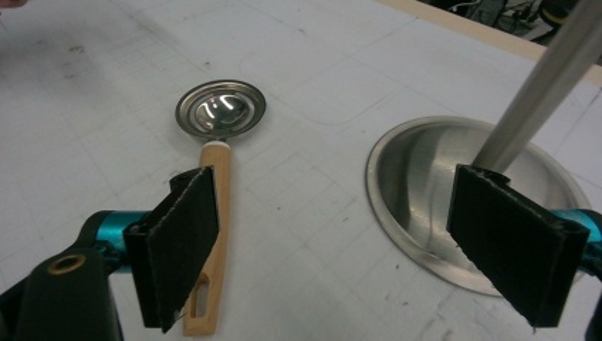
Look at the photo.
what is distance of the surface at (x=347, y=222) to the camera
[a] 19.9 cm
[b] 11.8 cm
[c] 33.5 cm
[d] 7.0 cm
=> a
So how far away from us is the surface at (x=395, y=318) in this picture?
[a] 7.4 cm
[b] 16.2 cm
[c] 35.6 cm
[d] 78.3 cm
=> b
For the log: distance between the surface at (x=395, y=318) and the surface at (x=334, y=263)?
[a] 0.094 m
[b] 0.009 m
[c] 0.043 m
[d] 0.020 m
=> c
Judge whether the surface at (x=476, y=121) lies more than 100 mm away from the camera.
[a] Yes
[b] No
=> a
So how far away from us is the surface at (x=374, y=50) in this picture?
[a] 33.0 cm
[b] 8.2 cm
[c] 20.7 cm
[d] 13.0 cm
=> a
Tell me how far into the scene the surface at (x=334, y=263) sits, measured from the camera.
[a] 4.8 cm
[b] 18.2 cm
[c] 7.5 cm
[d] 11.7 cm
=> b
